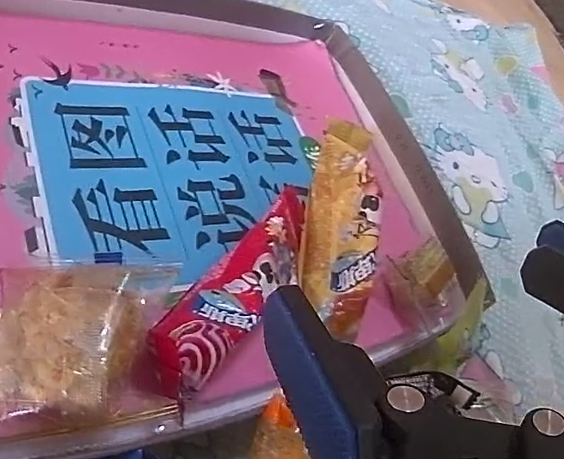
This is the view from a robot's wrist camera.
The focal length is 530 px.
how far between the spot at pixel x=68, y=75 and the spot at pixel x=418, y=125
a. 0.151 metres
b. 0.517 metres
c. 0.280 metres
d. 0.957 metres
c
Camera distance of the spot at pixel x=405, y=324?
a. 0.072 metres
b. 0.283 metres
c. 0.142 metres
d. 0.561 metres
b
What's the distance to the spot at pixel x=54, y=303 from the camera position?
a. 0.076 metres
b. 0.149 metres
b
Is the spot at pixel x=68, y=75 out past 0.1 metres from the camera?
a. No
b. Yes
b
